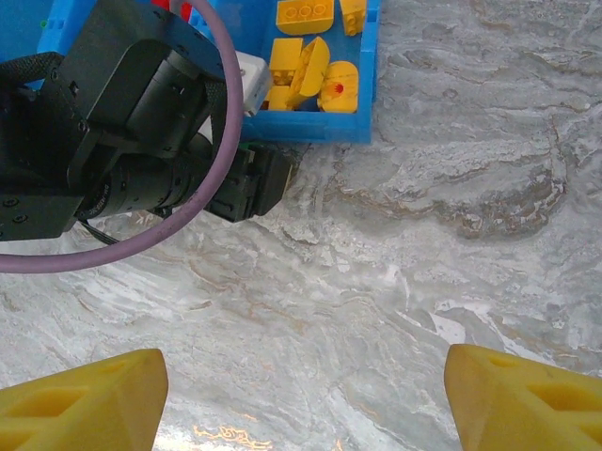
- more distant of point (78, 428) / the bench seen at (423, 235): the bench seen at (423, 235)
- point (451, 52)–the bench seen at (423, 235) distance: 0.202 m
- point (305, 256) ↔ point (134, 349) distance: 0.201 m
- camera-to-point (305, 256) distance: 0.363 m
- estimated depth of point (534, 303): 0.314 m
